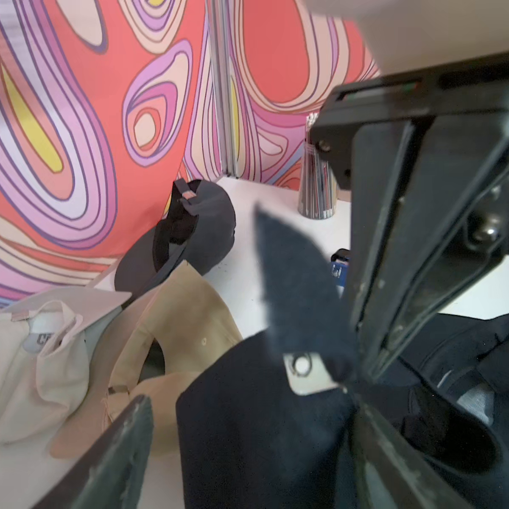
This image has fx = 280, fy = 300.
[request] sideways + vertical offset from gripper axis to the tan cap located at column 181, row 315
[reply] Left by 3.2in and down by 5.7in.
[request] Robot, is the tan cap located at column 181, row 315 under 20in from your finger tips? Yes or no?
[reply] Yes.
